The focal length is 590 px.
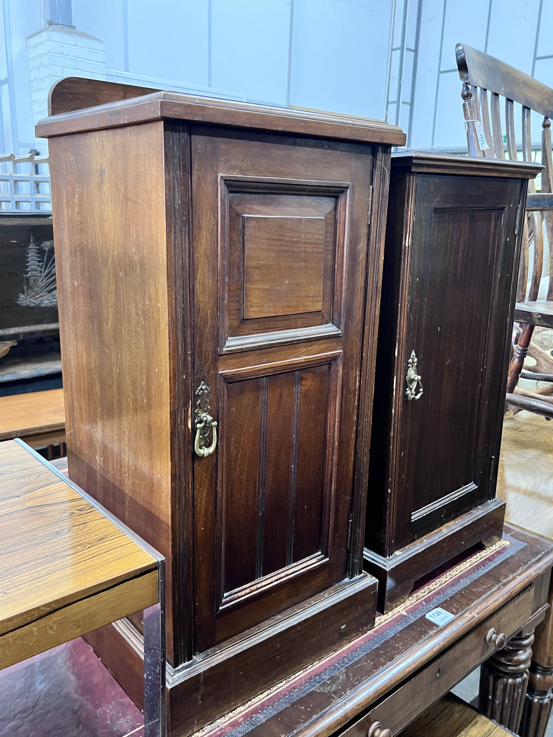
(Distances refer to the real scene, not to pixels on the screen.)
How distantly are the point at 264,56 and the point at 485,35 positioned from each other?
2264 millimetres

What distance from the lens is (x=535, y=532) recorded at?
1.65 metres

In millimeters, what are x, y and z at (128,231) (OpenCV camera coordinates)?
(-205, -190, 824)

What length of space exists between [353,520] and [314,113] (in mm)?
708

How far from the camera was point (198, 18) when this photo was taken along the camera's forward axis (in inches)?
176

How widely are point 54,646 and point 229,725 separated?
381mm

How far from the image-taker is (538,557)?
1.46m

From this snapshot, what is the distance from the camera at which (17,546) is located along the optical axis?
76cm

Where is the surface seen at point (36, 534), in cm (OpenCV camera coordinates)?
(-32, 22, 79)

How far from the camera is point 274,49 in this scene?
504 cm

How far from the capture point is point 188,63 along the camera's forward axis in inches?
179

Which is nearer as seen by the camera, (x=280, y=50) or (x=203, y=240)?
(x=203, y=240)

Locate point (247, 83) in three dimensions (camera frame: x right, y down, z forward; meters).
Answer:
(-0.24, -2.35, 4.90)

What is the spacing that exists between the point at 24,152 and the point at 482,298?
3695 millimetres

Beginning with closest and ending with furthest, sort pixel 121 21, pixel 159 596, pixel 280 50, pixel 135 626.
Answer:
pixel 159 596 → pixel 135 626 → pixel 121 21 → pixel 280 50

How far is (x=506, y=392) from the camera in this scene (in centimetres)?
209

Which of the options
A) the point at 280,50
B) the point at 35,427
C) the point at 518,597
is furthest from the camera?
the point at 280,50

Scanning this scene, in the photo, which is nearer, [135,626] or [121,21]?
[135,626]

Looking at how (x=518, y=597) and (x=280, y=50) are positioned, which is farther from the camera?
(x=280, y=50)

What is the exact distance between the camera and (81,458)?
1089mm

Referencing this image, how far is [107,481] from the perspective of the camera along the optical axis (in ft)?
3.32

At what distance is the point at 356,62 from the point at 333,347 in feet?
19.0

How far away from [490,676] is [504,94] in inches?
66.3
